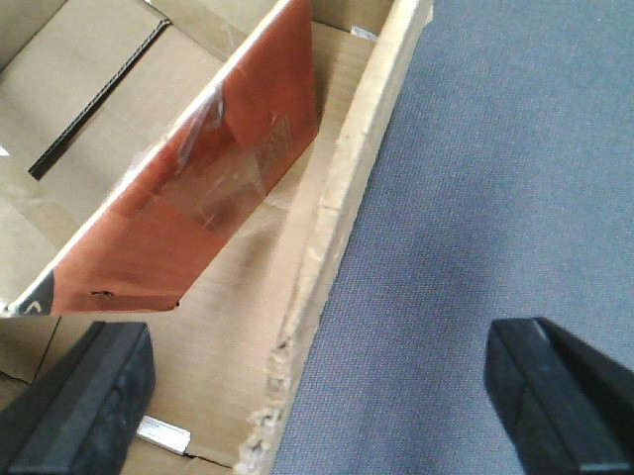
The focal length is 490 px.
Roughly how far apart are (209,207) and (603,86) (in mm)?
271

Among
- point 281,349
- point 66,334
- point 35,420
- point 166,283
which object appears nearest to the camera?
point 35,420

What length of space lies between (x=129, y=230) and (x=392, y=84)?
112mm

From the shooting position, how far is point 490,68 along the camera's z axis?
13.17 inches

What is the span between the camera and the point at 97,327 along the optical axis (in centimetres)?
10.3

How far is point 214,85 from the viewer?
0.175 metres

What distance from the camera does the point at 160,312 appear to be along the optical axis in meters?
0.291

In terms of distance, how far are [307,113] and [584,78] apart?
19.2cm

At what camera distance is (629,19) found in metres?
0.335

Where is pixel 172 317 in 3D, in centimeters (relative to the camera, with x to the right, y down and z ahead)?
(-9.2, 6.0, 31.2)

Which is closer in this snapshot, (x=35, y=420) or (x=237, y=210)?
(x=35, y=420)

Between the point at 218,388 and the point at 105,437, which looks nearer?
the point at 105,437

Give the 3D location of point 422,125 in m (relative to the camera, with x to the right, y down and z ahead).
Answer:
(0.071, -0.066, 0.330)

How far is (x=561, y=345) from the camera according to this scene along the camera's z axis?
0.092 m

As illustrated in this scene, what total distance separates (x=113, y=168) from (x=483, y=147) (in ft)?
0.815

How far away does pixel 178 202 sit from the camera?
0.212 m

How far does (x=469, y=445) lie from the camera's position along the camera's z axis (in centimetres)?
29.5

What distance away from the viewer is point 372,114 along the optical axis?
5.78 inches

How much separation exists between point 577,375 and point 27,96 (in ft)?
1.224

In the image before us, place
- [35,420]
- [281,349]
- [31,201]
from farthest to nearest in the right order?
[31,201], [281,349], [35,420]

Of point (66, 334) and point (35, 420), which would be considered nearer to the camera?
point (35, 420)

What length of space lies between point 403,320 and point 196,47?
23.5 cm

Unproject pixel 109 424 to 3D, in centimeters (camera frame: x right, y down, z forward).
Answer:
(-3.5, 3.4, 8.3)
